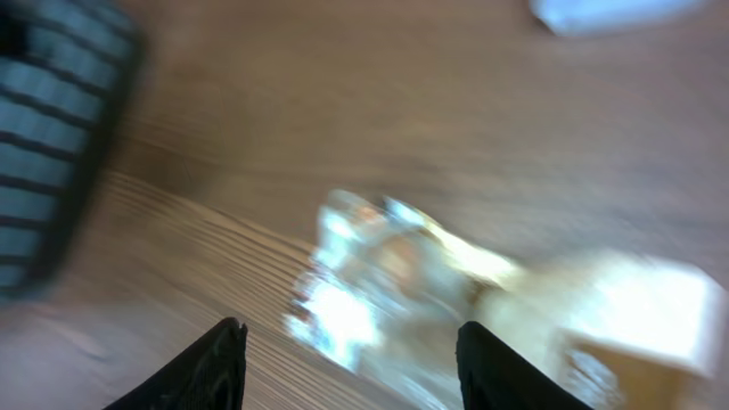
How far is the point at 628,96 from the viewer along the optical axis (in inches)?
9.38

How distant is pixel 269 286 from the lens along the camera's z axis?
30.0 centimetres

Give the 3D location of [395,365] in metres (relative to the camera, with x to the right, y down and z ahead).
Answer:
(0.023, 0.110, 0.250)

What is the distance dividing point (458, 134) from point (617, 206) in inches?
4.40

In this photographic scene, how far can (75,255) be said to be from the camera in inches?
15.59

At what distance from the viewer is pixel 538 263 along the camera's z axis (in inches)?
9.20

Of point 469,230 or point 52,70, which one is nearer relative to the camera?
point 469,230

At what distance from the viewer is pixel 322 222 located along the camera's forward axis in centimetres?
29.6

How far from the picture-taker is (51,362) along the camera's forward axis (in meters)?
0.372

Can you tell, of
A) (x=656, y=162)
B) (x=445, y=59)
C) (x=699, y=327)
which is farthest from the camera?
(x=445, y=59)

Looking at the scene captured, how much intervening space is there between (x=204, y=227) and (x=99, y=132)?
18.1 centimetres

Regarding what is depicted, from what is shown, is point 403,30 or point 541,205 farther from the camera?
point 403,30

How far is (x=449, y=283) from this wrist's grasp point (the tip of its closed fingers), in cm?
16.8

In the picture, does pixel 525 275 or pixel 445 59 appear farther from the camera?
pixel 445 59

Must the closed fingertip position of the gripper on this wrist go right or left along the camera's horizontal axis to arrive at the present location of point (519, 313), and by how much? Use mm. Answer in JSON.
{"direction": "right", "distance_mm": 99}

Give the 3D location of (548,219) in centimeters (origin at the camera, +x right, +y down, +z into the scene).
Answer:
(12.1, 1.0, 23.8)

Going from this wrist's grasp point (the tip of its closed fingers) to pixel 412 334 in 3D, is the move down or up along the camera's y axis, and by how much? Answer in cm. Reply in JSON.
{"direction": "down", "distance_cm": 5.4}

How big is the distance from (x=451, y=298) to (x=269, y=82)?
0.257 meters

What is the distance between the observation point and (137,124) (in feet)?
1.347

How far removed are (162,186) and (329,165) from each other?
188 millimetres

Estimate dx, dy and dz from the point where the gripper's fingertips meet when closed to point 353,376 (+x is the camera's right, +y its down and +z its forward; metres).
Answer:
(-0.005, 0.087, 0.163)

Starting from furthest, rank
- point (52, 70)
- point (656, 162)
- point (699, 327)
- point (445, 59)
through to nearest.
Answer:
point (52, 70) → point (445, 59) → point (656, 162) → point (699, 327)

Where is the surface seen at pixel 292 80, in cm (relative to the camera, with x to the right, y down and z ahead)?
(-6.5, -11.5, 34.5)

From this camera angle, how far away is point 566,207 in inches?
9.26

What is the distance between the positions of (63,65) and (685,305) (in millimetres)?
517

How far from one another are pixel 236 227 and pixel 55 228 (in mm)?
217

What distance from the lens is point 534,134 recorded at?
254 mm
